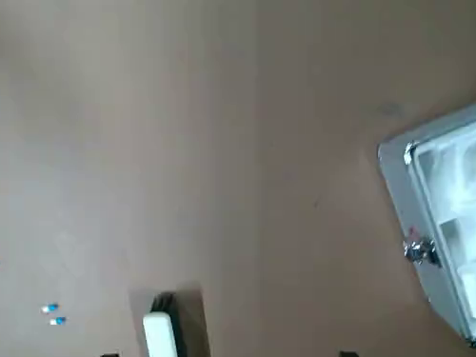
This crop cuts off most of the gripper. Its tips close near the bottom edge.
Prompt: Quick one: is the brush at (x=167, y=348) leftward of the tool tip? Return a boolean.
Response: true

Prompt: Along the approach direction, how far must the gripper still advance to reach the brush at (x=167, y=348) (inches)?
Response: about 13.3 in

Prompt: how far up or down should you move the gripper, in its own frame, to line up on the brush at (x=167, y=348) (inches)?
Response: down by 6.0 in

